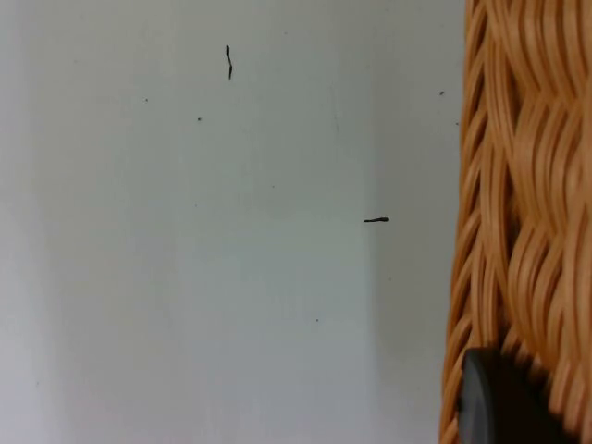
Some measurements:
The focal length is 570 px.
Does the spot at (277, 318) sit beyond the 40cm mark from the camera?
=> no
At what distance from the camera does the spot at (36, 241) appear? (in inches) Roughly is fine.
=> 8
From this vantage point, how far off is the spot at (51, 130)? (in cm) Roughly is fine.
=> 21
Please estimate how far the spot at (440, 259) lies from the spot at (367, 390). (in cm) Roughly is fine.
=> 8
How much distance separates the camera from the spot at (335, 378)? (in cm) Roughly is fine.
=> 28
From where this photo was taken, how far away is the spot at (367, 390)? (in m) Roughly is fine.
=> 0.29
